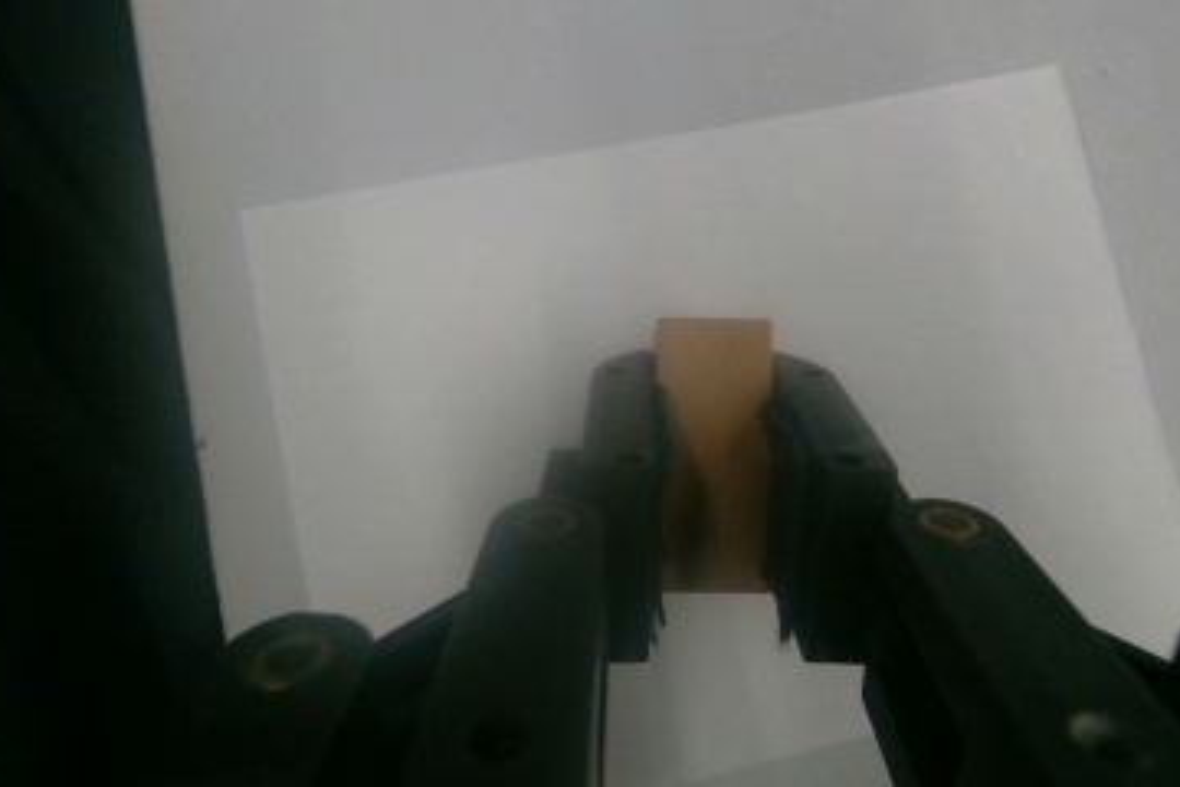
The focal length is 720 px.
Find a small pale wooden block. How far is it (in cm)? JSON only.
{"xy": [712, 352], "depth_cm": 9.4}
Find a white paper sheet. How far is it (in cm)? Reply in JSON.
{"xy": [883, 221], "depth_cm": 12.6}
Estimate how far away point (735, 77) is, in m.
0.127
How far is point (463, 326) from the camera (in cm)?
11.9
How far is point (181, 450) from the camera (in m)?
0.113
